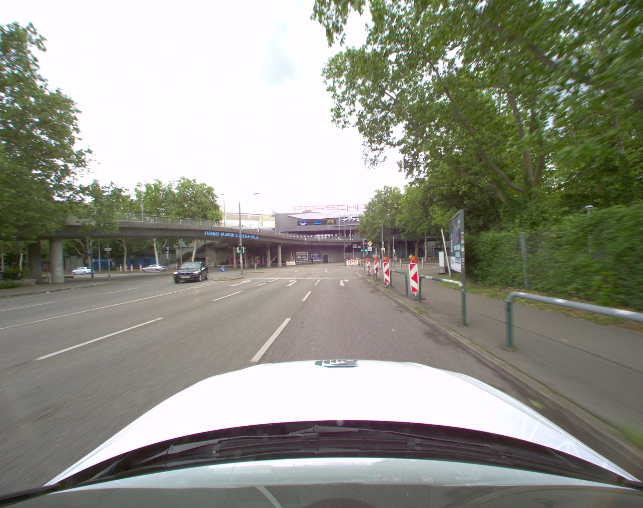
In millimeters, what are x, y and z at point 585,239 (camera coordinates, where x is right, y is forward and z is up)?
(6551, 6284, 353)

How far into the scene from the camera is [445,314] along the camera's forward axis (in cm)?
642

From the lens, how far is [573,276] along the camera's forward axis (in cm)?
677

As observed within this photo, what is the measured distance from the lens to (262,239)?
51.9m

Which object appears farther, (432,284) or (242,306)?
(432,284)

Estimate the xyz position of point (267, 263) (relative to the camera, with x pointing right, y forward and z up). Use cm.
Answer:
(-1195, 6040, -214)

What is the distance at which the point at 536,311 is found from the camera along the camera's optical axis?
20.0ft

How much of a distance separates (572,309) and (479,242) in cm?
589

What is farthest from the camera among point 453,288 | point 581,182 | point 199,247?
point 199,247

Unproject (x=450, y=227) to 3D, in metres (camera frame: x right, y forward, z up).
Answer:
(7.30, 14.63, 1.45)

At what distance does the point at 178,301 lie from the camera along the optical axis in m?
10.4

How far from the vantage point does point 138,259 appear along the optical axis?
75958 millimetres

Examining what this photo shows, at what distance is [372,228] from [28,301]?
58.4m

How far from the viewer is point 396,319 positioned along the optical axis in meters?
6.61

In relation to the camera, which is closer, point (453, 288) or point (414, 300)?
point (414, 300)

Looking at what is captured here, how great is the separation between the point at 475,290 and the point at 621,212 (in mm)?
4854

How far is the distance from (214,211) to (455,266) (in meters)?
64.0

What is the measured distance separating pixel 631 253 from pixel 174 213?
64.8 meters

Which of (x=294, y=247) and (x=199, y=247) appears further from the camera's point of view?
(x=199, y=247)

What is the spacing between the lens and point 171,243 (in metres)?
76.3

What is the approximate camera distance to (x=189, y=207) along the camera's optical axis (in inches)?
2294

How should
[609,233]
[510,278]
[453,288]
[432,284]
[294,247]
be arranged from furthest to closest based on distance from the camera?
[294,247]
[432,284]
[453,288]
[510,278]
[609,233]

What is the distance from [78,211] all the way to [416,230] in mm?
53310
